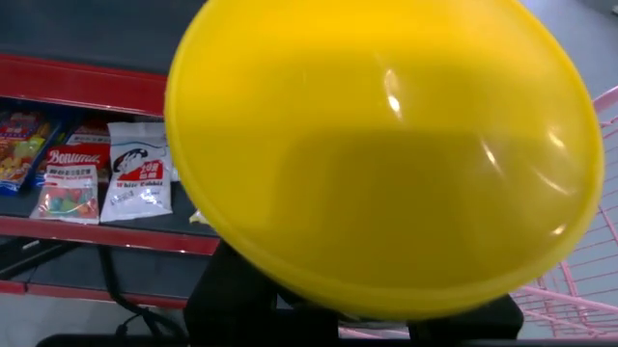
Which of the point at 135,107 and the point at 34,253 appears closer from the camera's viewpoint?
the point at 135,107

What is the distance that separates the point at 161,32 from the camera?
32.5 centimetres

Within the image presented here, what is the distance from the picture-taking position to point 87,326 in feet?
3.11

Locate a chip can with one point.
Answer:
[387,145]

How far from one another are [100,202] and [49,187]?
10.3 centimetres

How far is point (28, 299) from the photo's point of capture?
3.155 ft

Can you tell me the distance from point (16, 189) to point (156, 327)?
559 millimetres

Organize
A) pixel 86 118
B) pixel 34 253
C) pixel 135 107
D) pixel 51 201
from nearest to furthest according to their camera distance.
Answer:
pixel 135 107, pixel 51 201, pixel 86 118, pixel 34 253

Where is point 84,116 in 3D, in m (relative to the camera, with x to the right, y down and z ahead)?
(-0.536, -0.140, 0.759)

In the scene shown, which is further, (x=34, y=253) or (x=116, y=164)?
(x=34, y=253)

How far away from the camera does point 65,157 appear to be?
65.7 centimetres

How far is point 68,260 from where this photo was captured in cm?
96.8

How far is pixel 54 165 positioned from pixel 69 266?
47.8cm

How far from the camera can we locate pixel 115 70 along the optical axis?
0.29m

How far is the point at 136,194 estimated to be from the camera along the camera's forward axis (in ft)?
2.12

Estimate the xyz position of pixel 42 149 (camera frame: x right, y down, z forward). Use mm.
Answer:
(-567, -52, 678)

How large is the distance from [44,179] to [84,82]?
50.1cm

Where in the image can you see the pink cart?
(590, 288)

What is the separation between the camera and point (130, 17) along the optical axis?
13.19 inches
